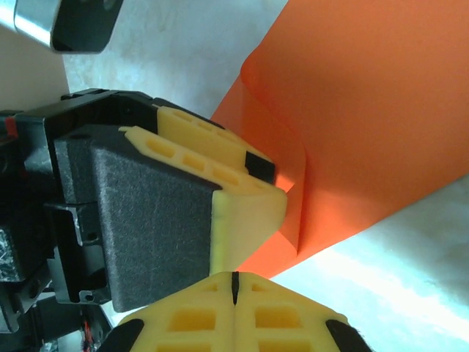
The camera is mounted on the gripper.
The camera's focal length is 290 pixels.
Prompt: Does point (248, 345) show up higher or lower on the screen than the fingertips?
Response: Lower

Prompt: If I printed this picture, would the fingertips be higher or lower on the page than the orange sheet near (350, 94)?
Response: Lower

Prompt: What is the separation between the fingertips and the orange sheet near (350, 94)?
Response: Approx. 82 mm

